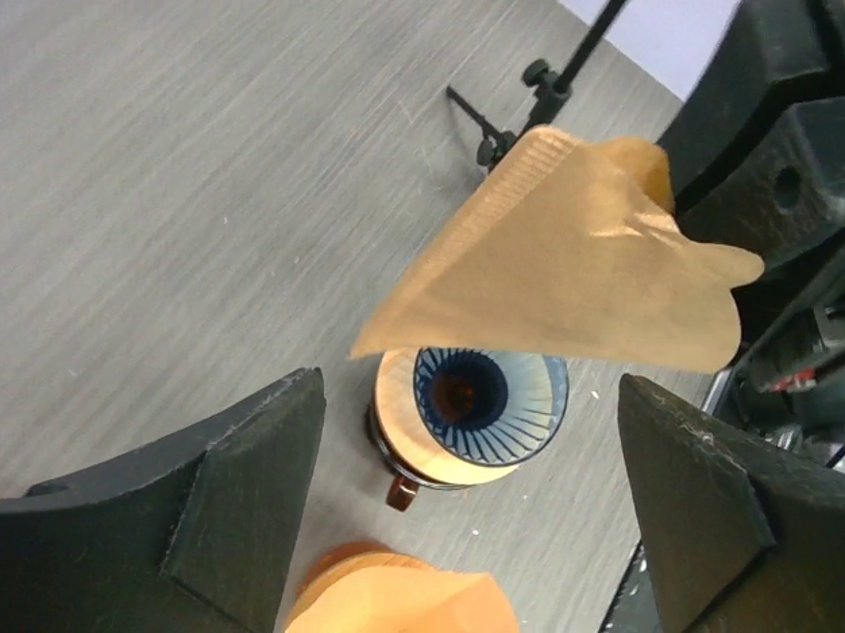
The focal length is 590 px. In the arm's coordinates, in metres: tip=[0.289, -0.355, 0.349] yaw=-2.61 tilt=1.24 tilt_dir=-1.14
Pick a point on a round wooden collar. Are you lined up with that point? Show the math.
Round wooden collar: pixel (413, 450)
Going straight down, the gripper lands at: (359, 478)
Error right in the image: about 0.025 m
Error up in the image: about 0.011 m
Image right, in the arm's axes = (cos(yaw), sin(yaw)) = (cos(-2.61), sin(-2.61)) = (-0.862, -0.507)
Image up, in the arm's axes = (-sin(yaw), cos(yaw)) = (0.507, -0.862)
Move = error right * image right + error up * image up = 0.025 * (-0.862, -0.507) + 0.011 * (0.507, -0.862) = (-0.016, -0.022) m
Target = tip + move = (0.289, -0.355) + (-0.016, -0.022) = (0.273, -0.377) m
Distance to move = sqrt((-0.016)^2 + (-0.022)^2) = 0.027 m
Lined up (within 0.02 m)? 0.027 >= 0.02, so no
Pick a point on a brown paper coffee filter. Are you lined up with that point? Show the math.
Brown paper coffee filter: pixel (560, 271)
Going straight down, the gripper lands at: (359, 478)
Error right in the image: about 0.009 m
Error up in the image: about 0.016 m
Image right, in the arm's axes = (cos(yaw), sin(yaw)) = (cos(-2.61), sin(-2.61)) = (-0.862, -0.507)
Image up, in the arm's axes = (-sin(yaw), cos(yaw)) = (0.507, -0.862)
Move = error right * image right + error up * image up = 0.009 * (-0.862, -0.507) + 0.016 * (0.507, -0.862) = (0.000, -0.018) m
Target = tip + move = (0.289, -0.355) + (0.000, -0.018) = (0.289, -0.373) m
Distance to move = sqrt(0.000^2 + (-0.018)^2) = 0.018 m
Lined up (within 0.02 m)? 0.018 < 0.02, so yes
